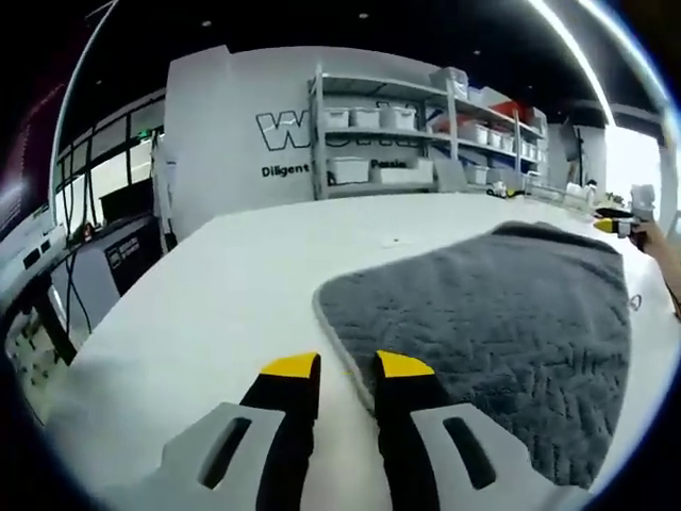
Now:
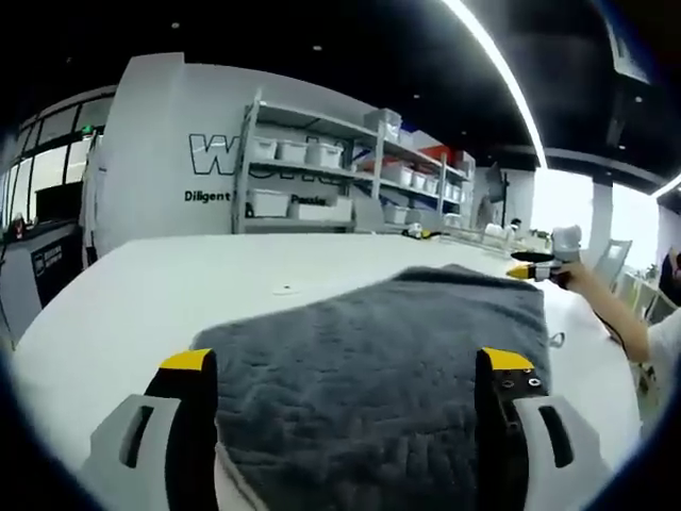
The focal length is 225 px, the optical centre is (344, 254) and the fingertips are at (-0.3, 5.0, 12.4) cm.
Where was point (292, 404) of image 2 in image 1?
[429, 341]
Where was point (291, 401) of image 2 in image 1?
[428, 339]
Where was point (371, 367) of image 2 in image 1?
[491, 310]
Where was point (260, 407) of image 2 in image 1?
[403, 345]
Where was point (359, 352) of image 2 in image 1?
[477, 297]
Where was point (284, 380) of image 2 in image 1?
[418, 321]
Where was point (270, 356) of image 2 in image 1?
[399, 300]
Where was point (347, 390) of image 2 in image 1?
[474, 329]
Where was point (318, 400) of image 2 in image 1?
[451, 338]
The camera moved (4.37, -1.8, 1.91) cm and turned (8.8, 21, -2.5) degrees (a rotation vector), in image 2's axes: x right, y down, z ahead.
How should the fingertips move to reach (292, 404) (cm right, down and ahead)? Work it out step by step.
Same point in image 1: (429, 341)
Lens distortion: too large to triangulate
Depth by eye: about 14.1 cm
Right of the camera: about -4.0 cm
Down from the camera: about 11.4 cm
From the fingertips = (right, down, depth) - fingertips = (-4.0, 11.4, 14.1) - (-0.3, 5.0, 12.4) = (-3.7, 6.4, 1.7) cm
Would the fingertips close on that exact spot? no
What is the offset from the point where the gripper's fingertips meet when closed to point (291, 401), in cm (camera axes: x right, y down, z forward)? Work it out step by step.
Same point in image 1: (428, 339)
Lens distortion: too large to triangulate
Depth by eye: about 14.3 cm
Right of the camera: about -4.1 cm
Down from the camera: about 11.4 cm
From the fingertips = (right, down, depth) - fingertips = (-4.1, 11.4, 14.3) - (-0.3, 5.0, 12.4) = (-3.8, 6.4, 1.9) cm
Would the fingertips close on that exact spot? no
